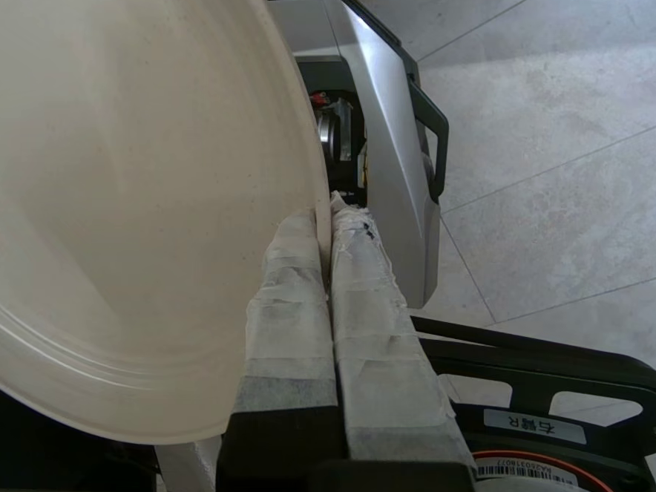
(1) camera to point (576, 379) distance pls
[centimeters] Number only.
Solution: 20.6
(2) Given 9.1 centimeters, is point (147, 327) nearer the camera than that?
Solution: No
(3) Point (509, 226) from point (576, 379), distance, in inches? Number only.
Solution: 38.1
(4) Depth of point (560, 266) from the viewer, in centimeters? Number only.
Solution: 113.7
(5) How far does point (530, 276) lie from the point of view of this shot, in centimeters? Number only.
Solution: 116.6
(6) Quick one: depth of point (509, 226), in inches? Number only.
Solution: 44.0
